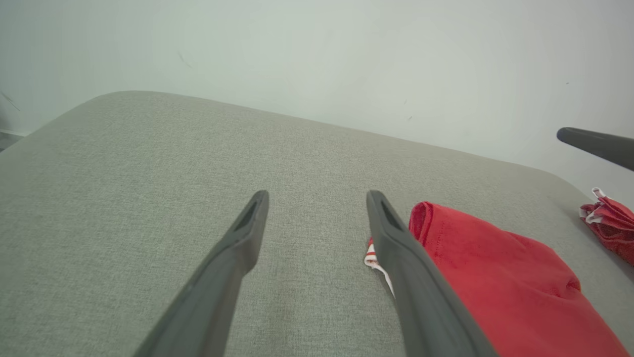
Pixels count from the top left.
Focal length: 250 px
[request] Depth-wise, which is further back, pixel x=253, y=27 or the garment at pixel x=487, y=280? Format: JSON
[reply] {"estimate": "pixel x=253, y=27"}
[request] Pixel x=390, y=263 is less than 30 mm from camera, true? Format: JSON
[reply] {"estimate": false}
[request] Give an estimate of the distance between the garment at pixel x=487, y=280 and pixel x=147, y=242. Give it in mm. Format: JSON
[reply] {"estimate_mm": 286}
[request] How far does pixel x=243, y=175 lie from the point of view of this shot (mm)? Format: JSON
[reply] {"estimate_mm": 281}
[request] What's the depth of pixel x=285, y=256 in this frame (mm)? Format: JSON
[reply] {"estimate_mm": 216}
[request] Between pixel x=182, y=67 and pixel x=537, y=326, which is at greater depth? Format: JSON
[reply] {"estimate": "pixel x=182, y=67"}
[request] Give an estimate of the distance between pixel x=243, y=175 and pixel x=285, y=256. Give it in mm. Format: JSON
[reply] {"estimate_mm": 112}
